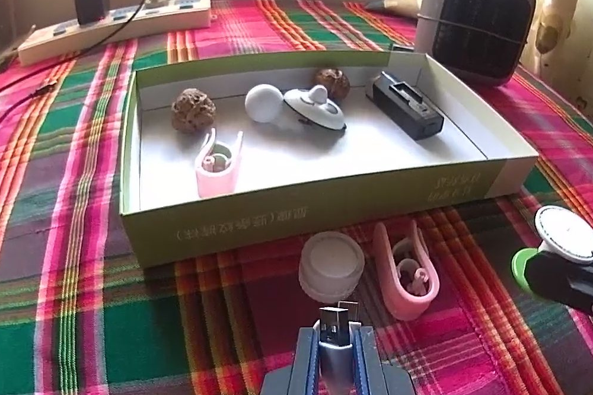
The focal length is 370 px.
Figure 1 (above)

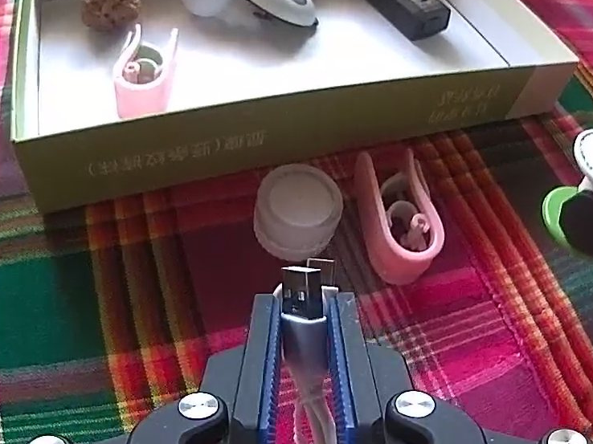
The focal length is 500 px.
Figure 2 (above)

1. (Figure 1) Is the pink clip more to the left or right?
right
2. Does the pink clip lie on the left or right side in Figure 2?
right
